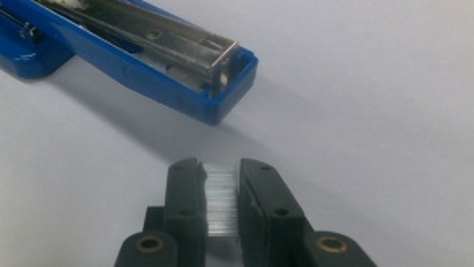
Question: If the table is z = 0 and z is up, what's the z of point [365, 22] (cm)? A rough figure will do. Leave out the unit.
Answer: 0

